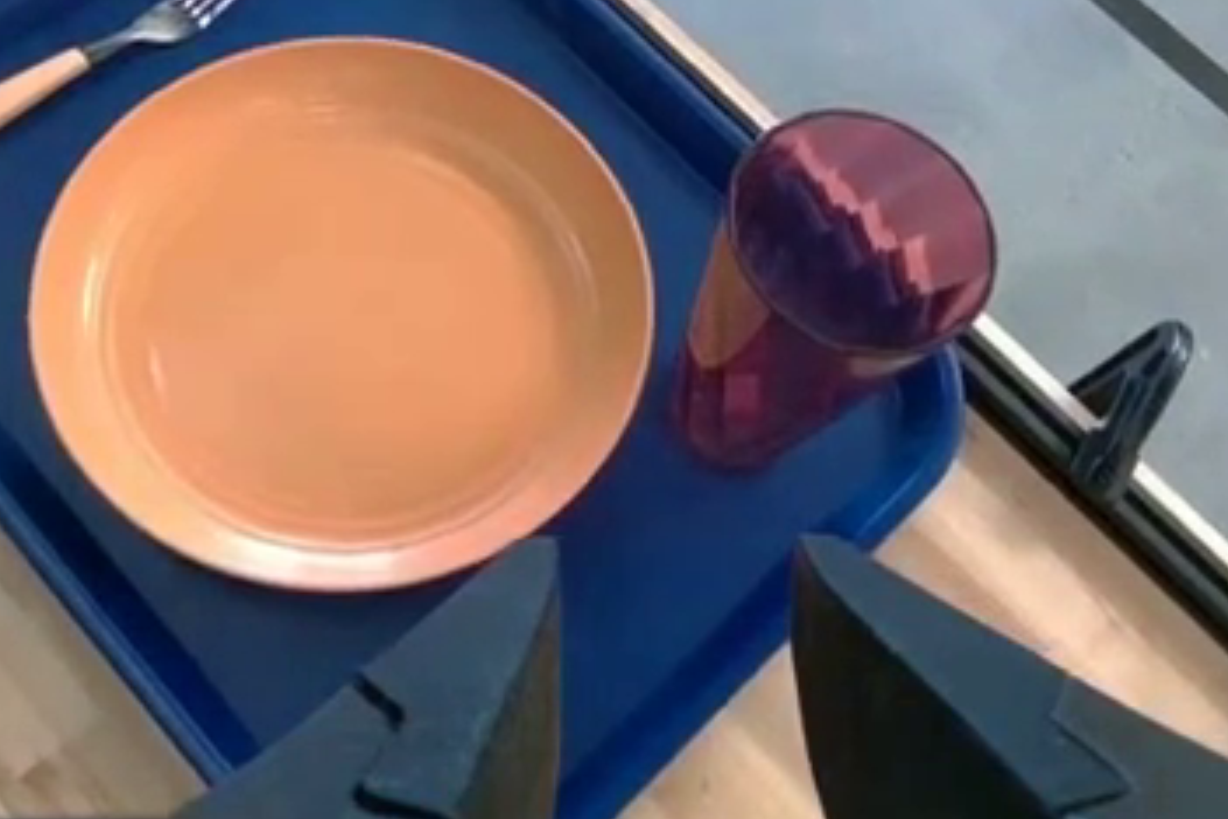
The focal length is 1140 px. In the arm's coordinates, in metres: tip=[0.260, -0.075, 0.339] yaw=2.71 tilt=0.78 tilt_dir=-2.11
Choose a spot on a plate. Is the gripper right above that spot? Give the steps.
Plate: pixel (344, 274)
Going straight down, the gripper lands at: (517, 809)
Offset right in the image ≈ -0.082 m
Offset up in the image ≈ 0.219 m
Image right, in the arm's axes = (cos(yaw), sin(yaw)) = (cos(2.71), sin(2.71)) = (-0.908, 0.418)
Image up, in the arm's axes = (-sin(yaw), cos(yaw)) = (-0.418, -0.908)
Move = offset right × image right + offset up × image up = -0.082 × (-0.908, 0.418) + 0.219 × (-0.418, -0.908) = (-0.017, -0.233) m
Target = tip + move = (0.260, -0.075) + (-0.017, -0.233) = (0.243, -0.308) m
Distance to move = √((-0.017)² + (-0.233)²) = 0.234 m
Lined up (within 0.02 m)? 0.234 ≥ 0.02, so no
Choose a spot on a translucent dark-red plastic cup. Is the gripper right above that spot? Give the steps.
Translucent dark-red plastic cup: pixel (851, 264)
Going straight down, the gripper lands at: (517, 809)
Offset right in the image ≈ 0.094 m
Offset up in the image ≈ 0.152 m
Image right, in the arm's axes = (cos(yaw), sin(yaw)) = (cos(2.71), sin(2.71)) = (-0.908, 0.418)
Image up, in the arm's axes = (-sin(yaw), cos(yaw)) = (-0.418, -0.908)
Move = offset right × image right + offset up × image up = 0.094 × (-0.908, 0.418) + 0.152 × (-0.418, -0.908) = (-0.149, -0.099) m
Target = tip + move = (0.260, -0.075) + (-0.149, -0.099) = (0.111, -0.174) m
Distance to move = √((-0.149)² + (-0.099)²) = 0.179 m
Lined up (within 0.02 m)? 0.179 ≥ 0.02, so no
